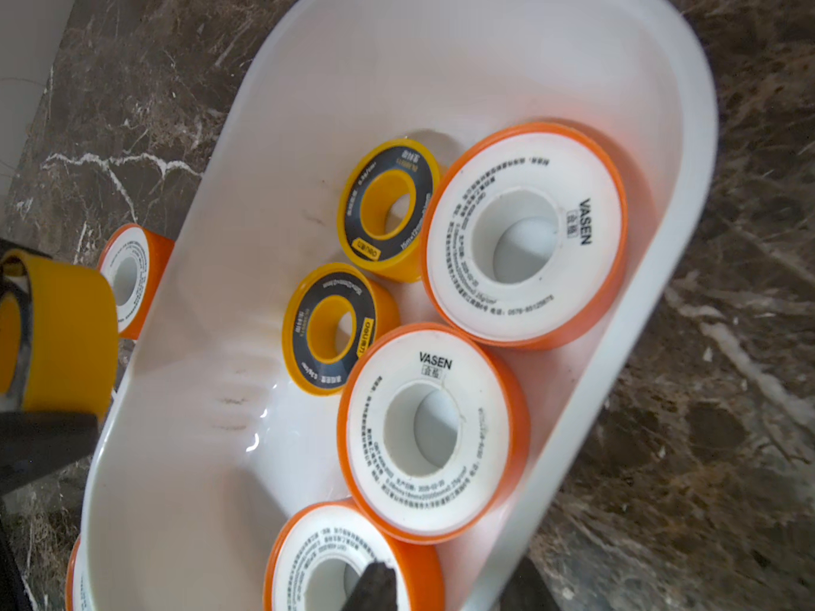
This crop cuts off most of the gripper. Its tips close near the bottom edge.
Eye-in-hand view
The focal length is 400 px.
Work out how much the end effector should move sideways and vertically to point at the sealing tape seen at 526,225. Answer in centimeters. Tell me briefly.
Roughly 2.8 cm to the right and 6.1 cm up.
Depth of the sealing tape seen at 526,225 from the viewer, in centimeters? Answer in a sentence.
The depth is 14.8 cm.
